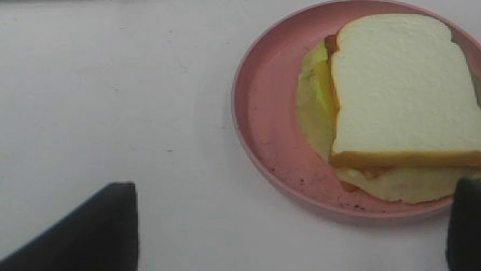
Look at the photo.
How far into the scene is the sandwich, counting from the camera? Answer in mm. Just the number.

369

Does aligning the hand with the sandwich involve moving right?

Yep

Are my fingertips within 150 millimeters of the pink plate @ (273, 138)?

Nope

